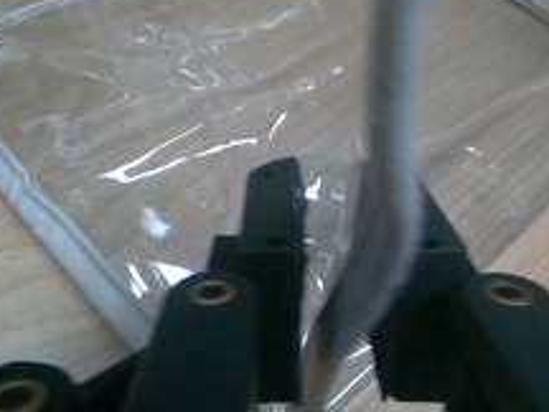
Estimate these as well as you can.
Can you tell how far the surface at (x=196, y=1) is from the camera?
Close to 0.245 meters.
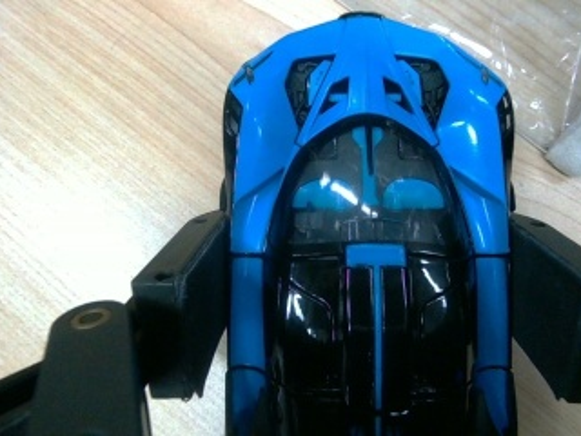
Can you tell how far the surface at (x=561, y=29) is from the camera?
Close to 0.120 meters.
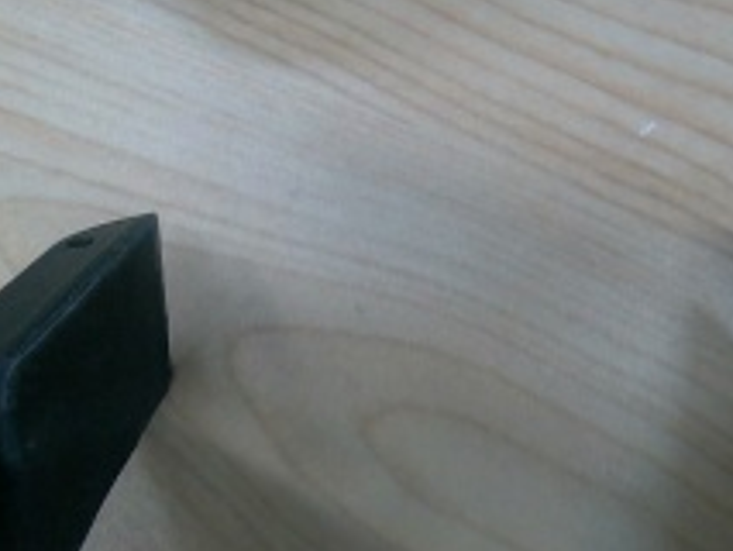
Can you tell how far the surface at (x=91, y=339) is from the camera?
Close to 0.074 meters.
